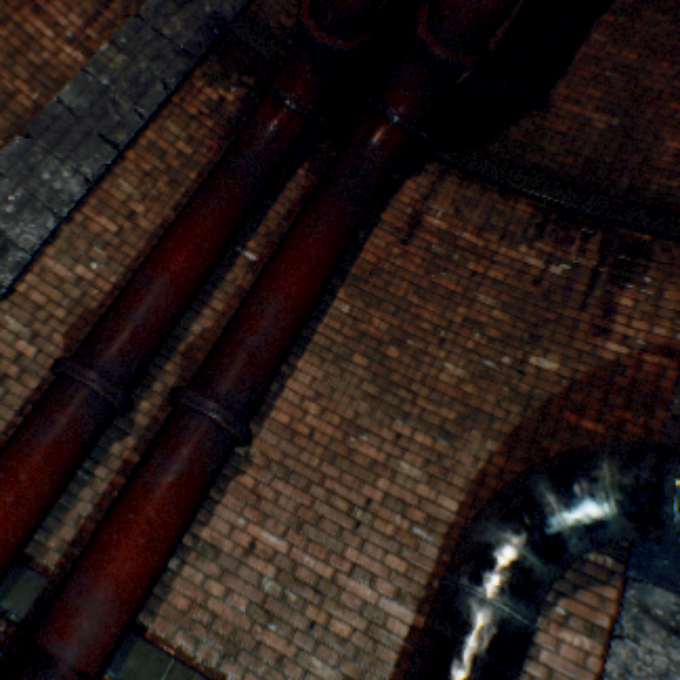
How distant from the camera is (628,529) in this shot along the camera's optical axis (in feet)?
13.8

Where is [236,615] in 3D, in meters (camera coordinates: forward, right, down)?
(4.77, -0.73, 1.86)

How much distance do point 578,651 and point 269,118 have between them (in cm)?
443

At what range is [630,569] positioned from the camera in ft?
15.3

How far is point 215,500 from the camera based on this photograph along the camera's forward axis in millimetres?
5022

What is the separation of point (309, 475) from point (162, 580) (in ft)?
4.12

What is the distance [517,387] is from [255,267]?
2.37m

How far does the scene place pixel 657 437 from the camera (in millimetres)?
5214

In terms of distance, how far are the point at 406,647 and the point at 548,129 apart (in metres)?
4.86

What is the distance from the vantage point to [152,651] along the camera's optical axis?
4.53 meters

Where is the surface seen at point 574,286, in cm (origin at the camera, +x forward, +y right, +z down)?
(592, 201, -49)

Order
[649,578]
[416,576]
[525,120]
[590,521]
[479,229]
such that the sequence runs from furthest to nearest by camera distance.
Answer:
1. [525,120]
2. [479,229]
3. [416,576]
4. [649,578]
5. [590,521]

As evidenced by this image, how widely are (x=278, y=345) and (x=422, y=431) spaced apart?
138cm

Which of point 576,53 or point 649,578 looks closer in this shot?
point 649,578

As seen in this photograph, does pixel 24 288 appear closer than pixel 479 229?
Yes

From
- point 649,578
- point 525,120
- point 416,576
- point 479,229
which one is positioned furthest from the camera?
point 525,120

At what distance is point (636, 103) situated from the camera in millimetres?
6700

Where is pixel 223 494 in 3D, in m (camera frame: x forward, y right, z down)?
(5.05, -0.87, 1.11)

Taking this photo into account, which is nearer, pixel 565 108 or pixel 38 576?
pixel 38 576

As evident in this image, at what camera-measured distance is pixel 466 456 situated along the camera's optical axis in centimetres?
529

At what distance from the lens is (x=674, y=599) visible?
14.8 feet

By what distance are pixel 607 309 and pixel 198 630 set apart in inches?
159

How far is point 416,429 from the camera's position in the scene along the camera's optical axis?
5384 mm
